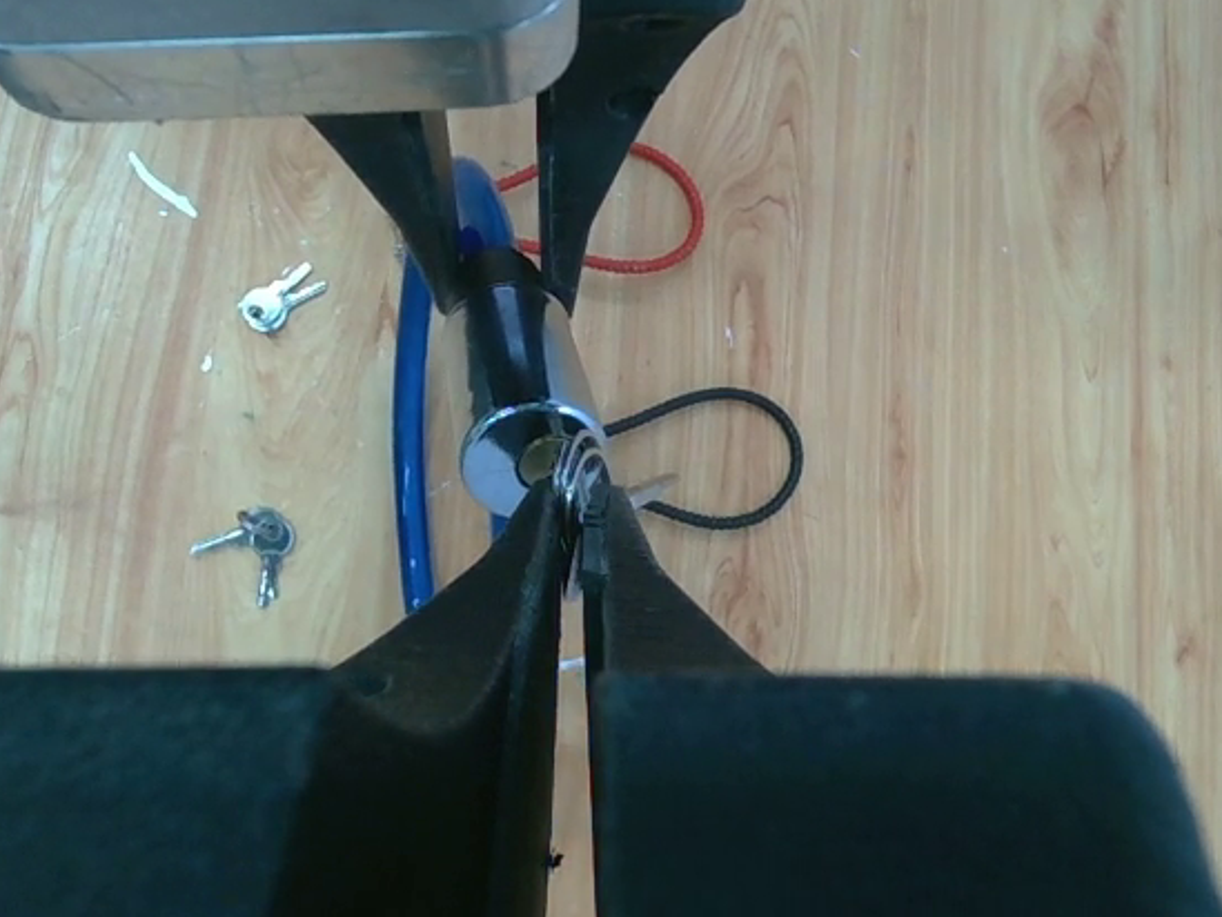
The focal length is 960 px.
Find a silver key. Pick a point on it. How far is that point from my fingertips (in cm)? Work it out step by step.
Where the fingertips would meet: pixel (583, 512), depth ≈ 14.9 cm
Silver key: pixel (265, 303), depth ≈ 37.4 cm
Ahead = object depth - fingertip depth = 37.4 - 14.9 = 22.5 cm
Right of the fingertips ≈ -13.3 cm
Down from the fingertips ≈ -5.2 cm
Total distance = √(ahead² + right² + down²) = √(22.5² + (-13.3)² + (-5.2)²) = 26.6 cm
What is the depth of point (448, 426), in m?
0.391
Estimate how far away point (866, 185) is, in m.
0.468
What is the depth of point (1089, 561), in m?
0.476
